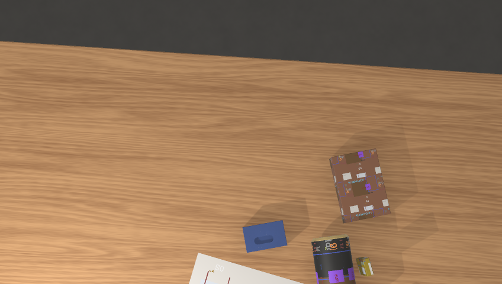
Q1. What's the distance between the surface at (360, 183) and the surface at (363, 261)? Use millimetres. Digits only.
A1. 141

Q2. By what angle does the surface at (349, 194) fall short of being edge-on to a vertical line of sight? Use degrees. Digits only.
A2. 90

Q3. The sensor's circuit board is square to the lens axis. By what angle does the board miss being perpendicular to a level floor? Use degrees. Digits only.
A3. 81

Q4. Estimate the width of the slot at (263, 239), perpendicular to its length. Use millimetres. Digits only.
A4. 12

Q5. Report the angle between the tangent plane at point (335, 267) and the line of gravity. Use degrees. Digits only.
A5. 88

